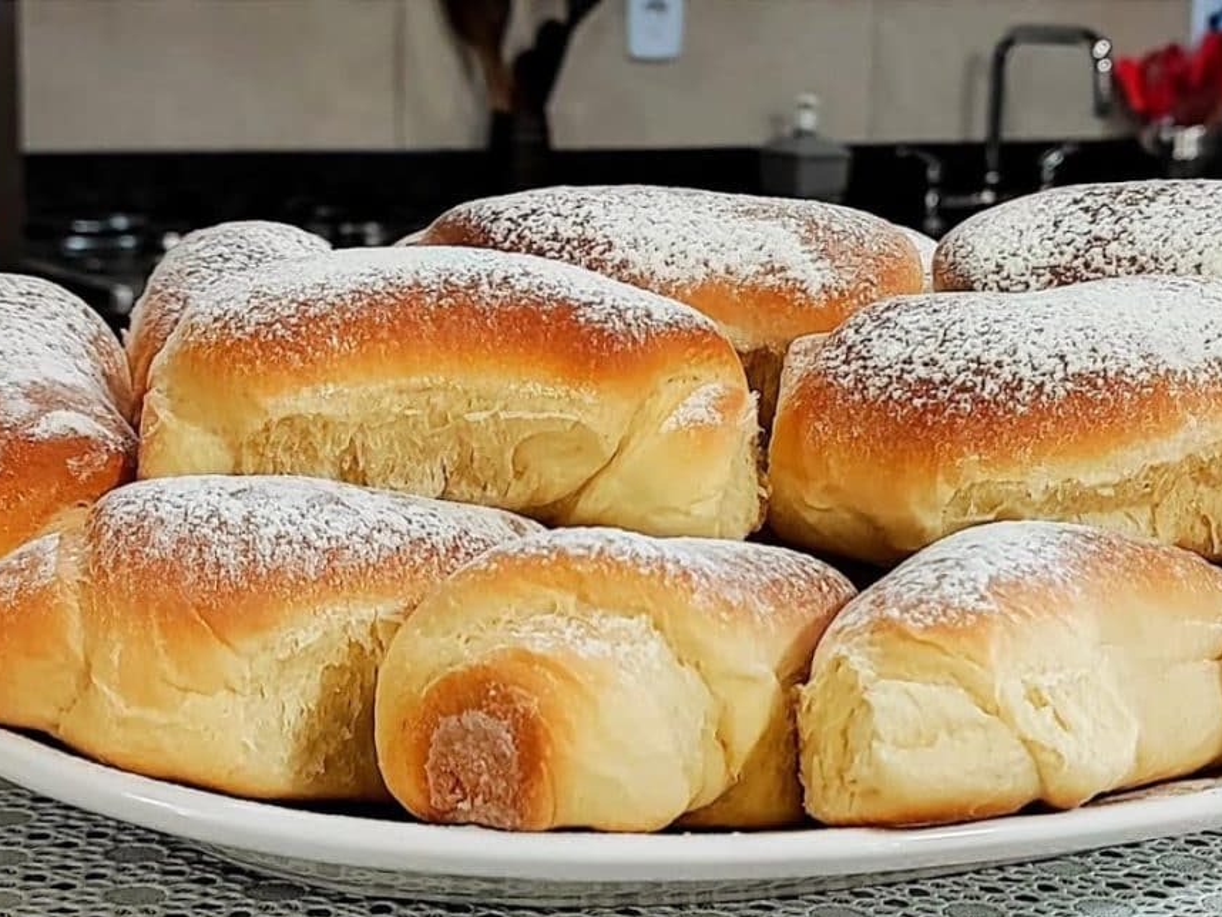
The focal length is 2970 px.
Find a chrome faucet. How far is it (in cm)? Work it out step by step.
Position in the image: (1000, 88)
Edge pixels: (977, 197), (1083, 27)
Size in pixels = √((1083 - 977)² + (197 - 27)²) = 200 px
Physical size ≈ 23.0 cm
Depth = focal length · physical size / size in pixels = 2970 · 23.0 / 200 = 341.6 cm
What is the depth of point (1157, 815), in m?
0.917
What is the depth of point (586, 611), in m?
0.919
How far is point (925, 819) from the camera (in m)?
0.908
